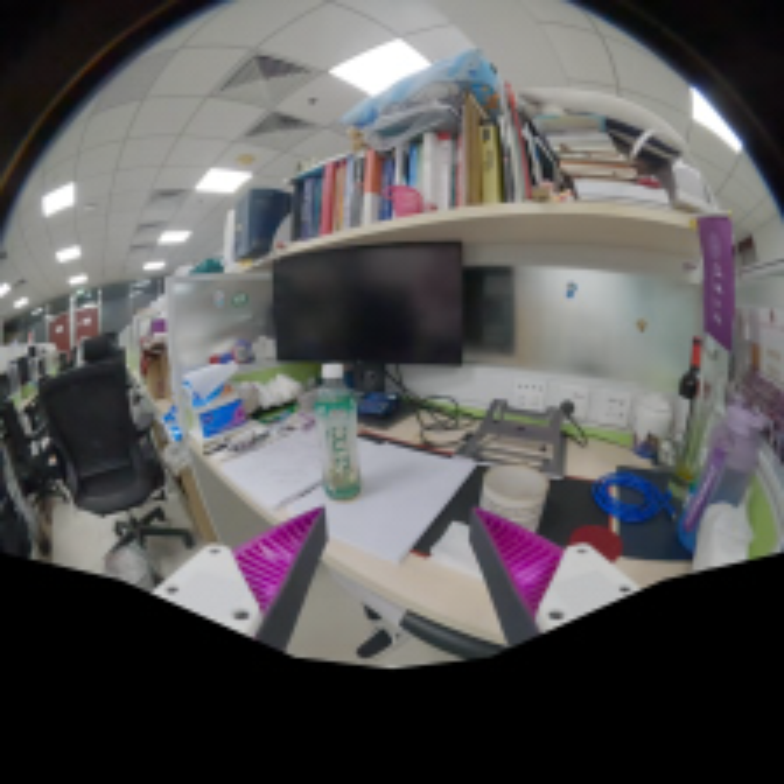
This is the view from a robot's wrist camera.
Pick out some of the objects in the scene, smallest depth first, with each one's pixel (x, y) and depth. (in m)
- red round coaster: [596, 537]; 0.317 m
- white paper cup: [516, 495]; 0.390 m
- clear plastic bottle: [334, 404]; 0.414 m
- book: [491, 145]; 0.447 m
- white paper sheet: [404, 491]; 0.482 m
- book: [474, 197]; 0.487 m
- book: [428, 148]; 0.501 m
- book: [446, 148]; 0.507 m
- book: [372, 162]; 0.616 m
- black computer monitor: [362, 302]; 0.778 m

